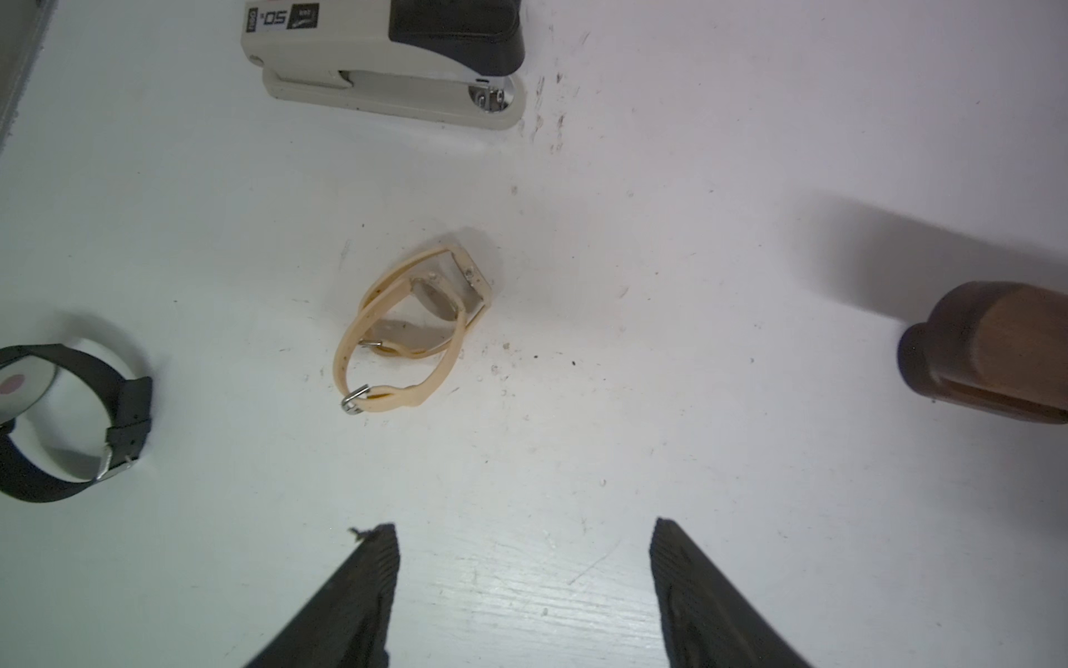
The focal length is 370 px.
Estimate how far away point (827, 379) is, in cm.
25.1
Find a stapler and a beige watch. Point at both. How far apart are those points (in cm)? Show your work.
Stapler: at (381, 74), depth ≈ 22.0 cm
Beige watch: at (405, 329), depth ≈ 22.2 cm
Gap across the image ≈ 14.1 cm
Depth gap = 22.2 - 22.0 = 0.2 cm
Straight-line distance = √(gap across the image² + depth gap²) = √(14.1² + 0.2²) = 14.1 cm
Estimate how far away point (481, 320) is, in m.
0.23
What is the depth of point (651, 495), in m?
0.23
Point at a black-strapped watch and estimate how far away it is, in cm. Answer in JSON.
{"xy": [122, 427], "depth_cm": 18.2}
